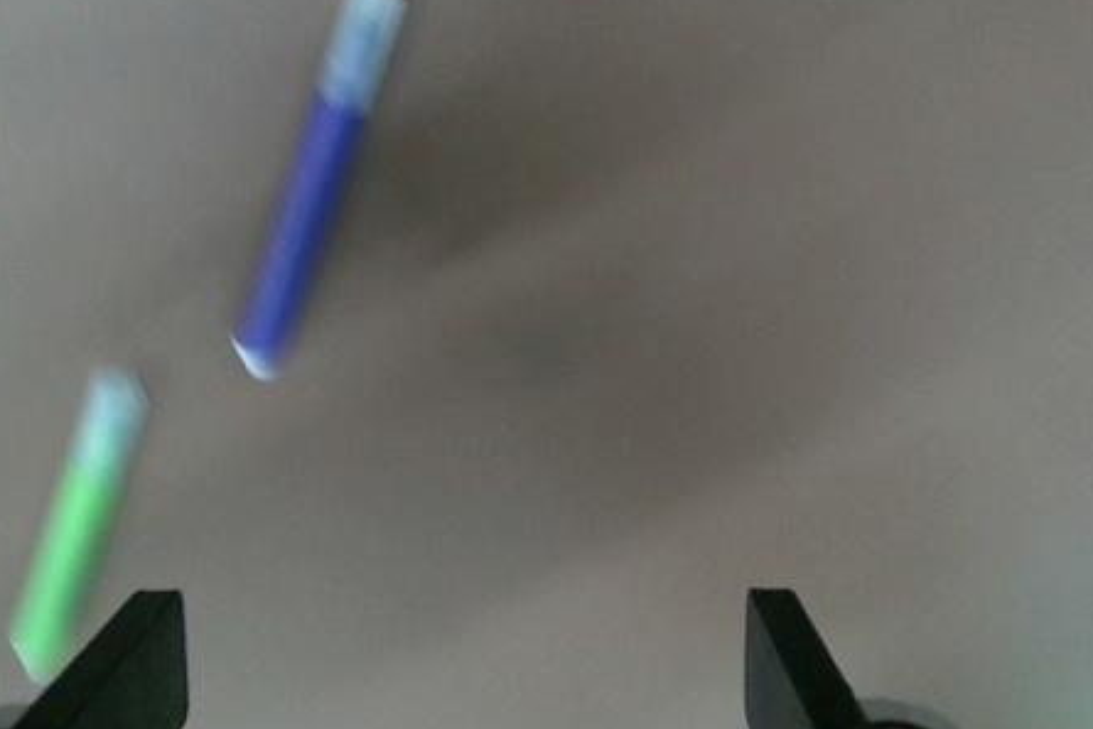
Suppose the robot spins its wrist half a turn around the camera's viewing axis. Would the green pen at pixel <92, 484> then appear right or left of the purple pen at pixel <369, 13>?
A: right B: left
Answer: A
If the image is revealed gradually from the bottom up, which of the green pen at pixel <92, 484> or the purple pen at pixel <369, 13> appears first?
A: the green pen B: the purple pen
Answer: A
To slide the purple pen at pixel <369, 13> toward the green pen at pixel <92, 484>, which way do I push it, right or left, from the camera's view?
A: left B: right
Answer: A
